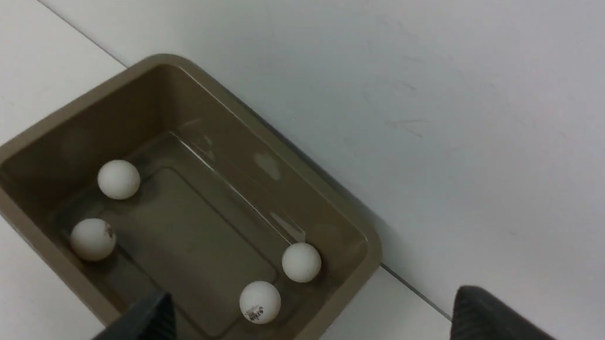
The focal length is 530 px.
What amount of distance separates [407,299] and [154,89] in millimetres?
352

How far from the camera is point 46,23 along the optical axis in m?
0.651

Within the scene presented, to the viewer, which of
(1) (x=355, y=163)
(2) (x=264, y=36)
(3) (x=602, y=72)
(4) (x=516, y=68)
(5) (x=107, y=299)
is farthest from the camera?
(1) (x=355, y=163)

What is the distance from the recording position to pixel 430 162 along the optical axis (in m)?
0.445

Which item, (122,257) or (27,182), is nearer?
(27,182)

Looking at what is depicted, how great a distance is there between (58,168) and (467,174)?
37.7 cm

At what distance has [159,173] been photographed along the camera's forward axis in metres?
0.582

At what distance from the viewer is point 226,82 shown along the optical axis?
0.547m

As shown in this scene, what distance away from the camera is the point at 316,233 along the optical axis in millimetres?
545

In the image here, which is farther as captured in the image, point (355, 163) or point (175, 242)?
point (175, 242)

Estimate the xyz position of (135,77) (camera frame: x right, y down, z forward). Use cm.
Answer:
(-16.5, -9.2, 52.9)

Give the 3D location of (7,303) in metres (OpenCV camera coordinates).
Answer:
(-0.273, 0.124, 0.489)

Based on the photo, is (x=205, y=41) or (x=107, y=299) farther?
(x=205, y=41)

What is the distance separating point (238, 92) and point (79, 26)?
249 millimetres

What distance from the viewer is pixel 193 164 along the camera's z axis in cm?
59.7

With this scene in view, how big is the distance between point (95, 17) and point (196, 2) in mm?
191

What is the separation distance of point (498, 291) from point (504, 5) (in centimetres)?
29.3

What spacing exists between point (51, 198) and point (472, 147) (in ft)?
1.311

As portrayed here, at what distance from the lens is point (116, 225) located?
21.45 inches

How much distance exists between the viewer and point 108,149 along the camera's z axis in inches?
21.81

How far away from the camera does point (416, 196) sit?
48.6 centimetres

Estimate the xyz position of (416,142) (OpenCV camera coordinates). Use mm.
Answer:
(94, -22, 439)

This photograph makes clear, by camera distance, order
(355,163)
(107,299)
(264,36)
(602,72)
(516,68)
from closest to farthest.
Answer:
(602,72) → (516,68) → (107,299) → (264,36) → (355,163)
